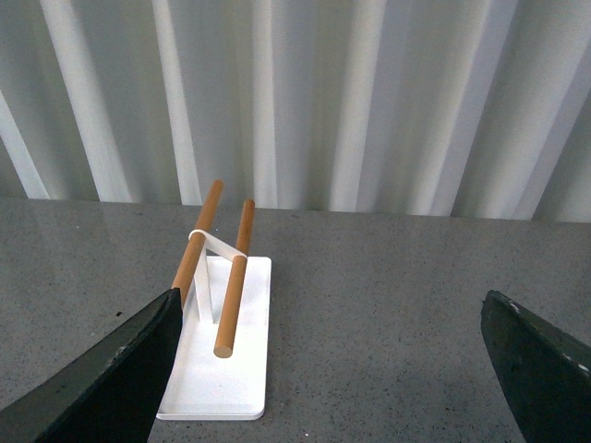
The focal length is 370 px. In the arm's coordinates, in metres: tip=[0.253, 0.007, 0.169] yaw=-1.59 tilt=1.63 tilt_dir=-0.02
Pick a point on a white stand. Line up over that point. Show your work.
White stand: at (225, 378)
Spot straight below the gripper: below the picture
Error right in the picture ≈ -0.075 m
Error up in the picture ≈ 0.192 m
Picture right, in the arm's axes = (cos(yaw), sin(yaw)) = (cos(-1.59), sin(-1.59)) = (-0.019, -1.000)
Picture up, in the arm's axes = (-sin(yaw), cos(yaw)) = (1.000, -0.019)
Move = error right × picture right + error up × picture up = -0.075 × (-0.019, -1.000) + 0.192 × (1.000, -0.019) = (0.193, 0.071) m
Target = tip + move = (0.253, 0.007) + (0.193, 0.071) = (0.446, 0.078) m
Distance to move = √(0.193² + 0.071²) = 0.206 m
Lined up already (within 0.02 m)? 0.206 ≥ 0.02, so no
